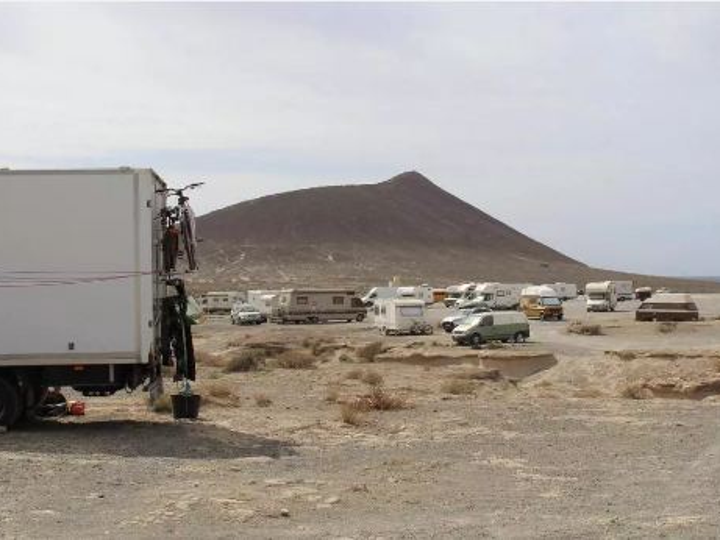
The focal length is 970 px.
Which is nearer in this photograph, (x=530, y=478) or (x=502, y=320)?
(x=530, y=478)

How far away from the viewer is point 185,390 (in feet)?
53.2

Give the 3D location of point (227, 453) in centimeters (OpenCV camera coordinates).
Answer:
(-179, 248, 1301)

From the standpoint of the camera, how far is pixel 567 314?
74617 millimetres

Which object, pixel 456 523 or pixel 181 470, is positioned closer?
pixel 456 523

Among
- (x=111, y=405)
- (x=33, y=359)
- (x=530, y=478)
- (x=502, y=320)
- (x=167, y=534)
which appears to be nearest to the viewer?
(x=167, y=534)

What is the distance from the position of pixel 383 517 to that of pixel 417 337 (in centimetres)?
4057

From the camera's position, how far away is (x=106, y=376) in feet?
47.3

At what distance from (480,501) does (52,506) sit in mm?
4248

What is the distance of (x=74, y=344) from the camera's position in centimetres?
1423

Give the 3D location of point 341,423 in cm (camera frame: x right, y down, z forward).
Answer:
(-32, 259, 1628)

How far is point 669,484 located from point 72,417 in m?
10.3

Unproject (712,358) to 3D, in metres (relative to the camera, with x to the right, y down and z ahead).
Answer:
(11.19, 2.80, 30.86)

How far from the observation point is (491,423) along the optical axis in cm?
1608

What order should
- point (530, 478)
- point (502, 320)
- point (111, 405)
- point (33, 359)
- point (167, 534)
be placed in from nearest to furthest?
point (167, 534), point (530, 478), point (33, 359), point (111, 405), point (502, 320)

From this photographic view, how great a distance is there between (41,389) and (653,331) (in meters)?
40.2

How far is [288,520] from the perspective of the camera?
889cm

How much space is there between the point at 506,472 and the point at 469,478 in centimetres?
66

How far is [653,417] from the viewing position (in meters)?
16.7

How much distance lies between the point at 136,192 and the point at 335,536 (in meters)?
7.46

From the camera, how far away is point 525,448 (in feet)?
44.2

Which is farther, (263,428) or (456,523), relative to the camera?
(263,428)

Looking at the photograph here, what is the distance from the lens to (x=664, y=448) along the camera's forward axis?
13.4 m
